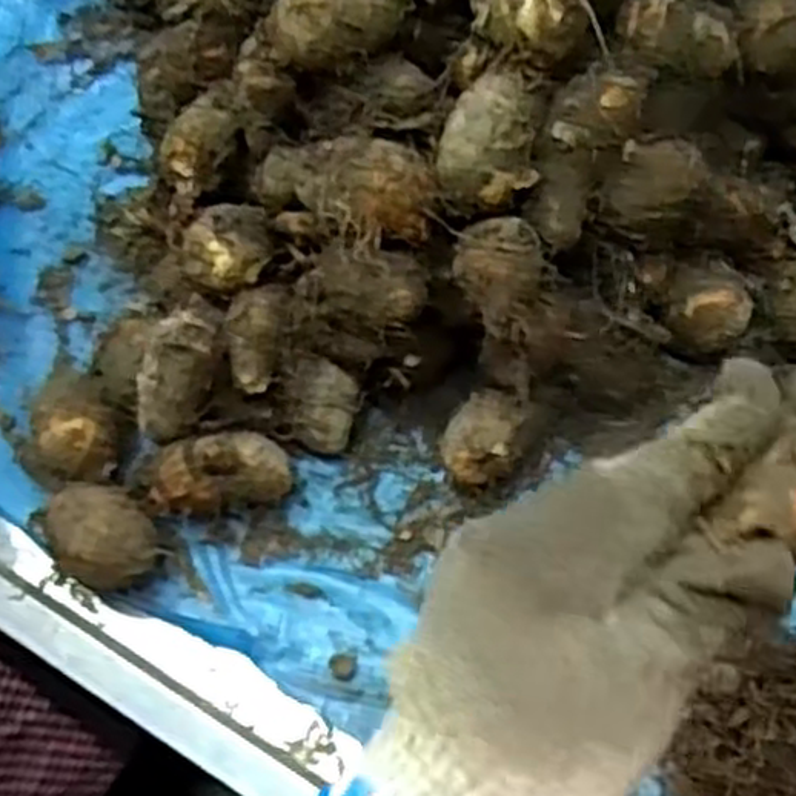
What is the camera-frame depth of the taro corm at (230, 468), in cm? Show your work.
Edges: (148, 486), (290, 461)
True span across the view ≈ 7.0 cm
Span in the image = √((290 - 148)² + (486 - 461)²) = 144 px
Focal length ≈ 1070 px
Depth = focal length × true span / span in the image = 1070 × 7.0 / 144 = 52.0 cm
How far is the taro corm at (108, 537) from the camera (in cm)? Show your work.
Edges: (45, 537), (159, 537)
True span across the view ≈ 5.4 cm
Span in the image = 159 - 45 = 114 px
Depth = focal length × true span / span in the image = 1070 × 5.4 / 114 = 50.7 cm
